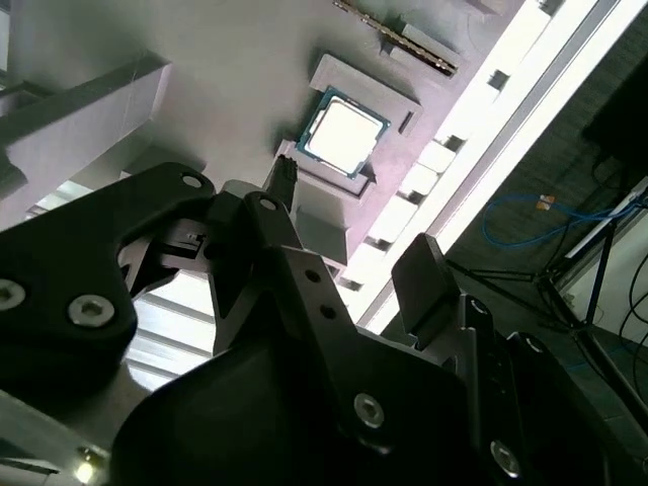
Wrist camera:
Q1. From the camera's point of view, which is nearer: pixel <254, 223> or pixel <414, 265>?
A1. pixel <254, 223>

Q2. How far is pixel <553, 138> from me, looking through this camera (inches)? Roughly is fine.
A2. 44

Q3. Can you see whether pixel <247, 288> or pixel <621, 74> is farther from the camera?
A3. pixel <621, 74>

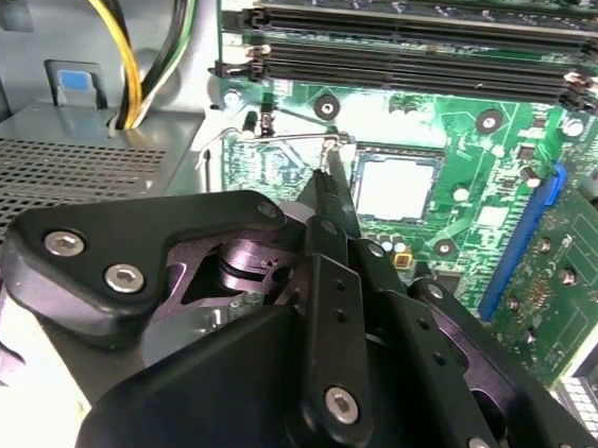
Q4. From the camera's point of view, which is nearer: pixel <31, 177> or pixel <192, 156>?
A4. pixel <31, 177>

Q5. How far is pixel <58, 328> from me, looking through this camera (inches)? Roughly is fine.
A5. 3

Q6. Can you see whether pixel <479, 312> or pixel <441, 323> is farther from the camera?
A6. pixel <479, 312>

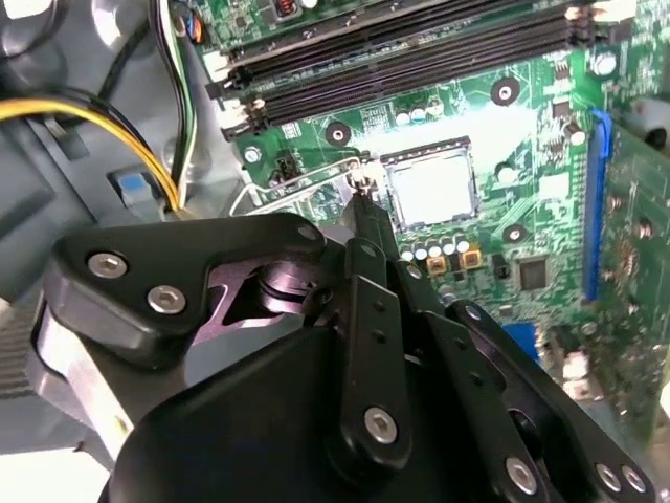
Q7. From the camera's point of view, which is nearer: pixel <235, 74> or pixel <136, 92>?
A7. pixel <235, 74>

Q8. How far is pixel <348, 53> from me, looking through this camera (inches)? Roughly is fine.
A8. 7

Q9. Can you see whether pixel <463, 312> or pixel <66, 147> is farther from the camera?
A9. pixel <66, 147>

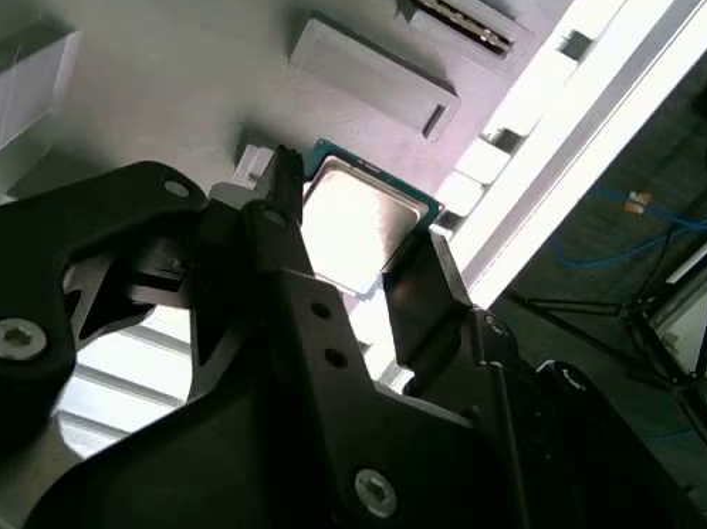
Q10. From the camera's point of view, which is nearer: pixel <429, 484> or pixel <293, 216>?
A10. pixel <429, 484>

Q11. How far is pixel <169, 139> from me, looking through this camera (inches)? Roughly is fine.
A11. 8

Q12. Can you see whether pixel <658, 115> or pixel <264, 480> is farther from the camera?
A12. pixel <658, 115>

